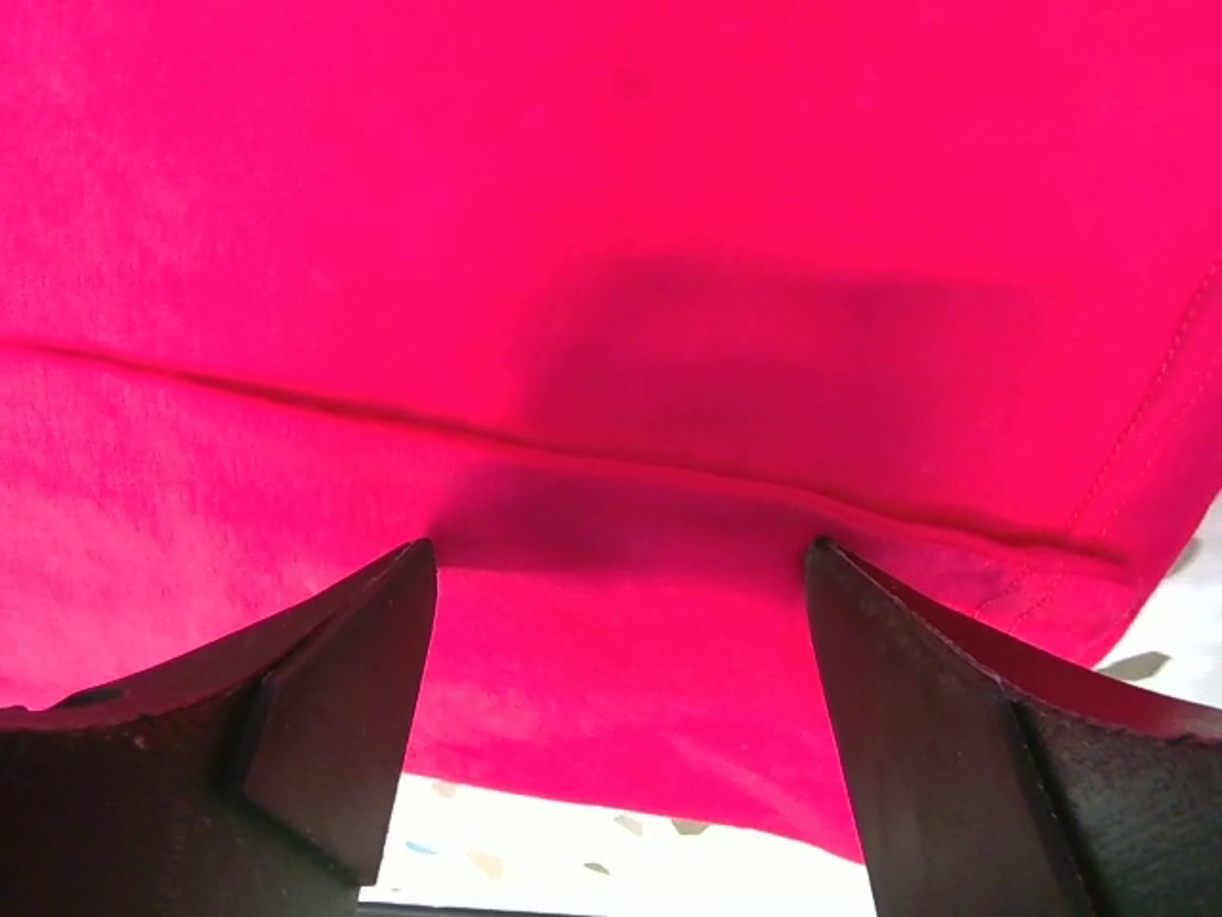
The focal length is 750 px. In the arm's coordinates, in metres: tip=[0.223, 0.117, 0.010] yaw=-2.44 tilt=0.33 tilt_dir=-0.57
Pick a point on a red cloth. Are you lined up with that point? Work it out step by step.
Red cloth: pixel (621, 300)
Going straight down, the gripper lands at: (619, 556)
Error right in the image: about 0.001 m
Error up in the image: about 0.053 m
Image right, in the arm's axes = (cos(yaw), sin(yaw)) = (cos(-2.44), sin(-2.44)) = (-0.764, -0.645)
Image up, in the arm's axes = (-sin(yaw), cos(yaw)) = (0.645, -0.764)
Move = error right * image right + error up * image up = 0.001 * (-0.764, -0.645) + 0.053 * (0.645, -0.764) = (0.033, -0.041) m
Target = tip + move = (0.223, 0.117) + (0.033, -0.041) = (0.256, 0.076) m
Distance to move = sqrt(0.033^2 + (-0.041)^2) = 0.053 m
Lined up (within 0.02 m)? 0.053 >= 0.02, so no
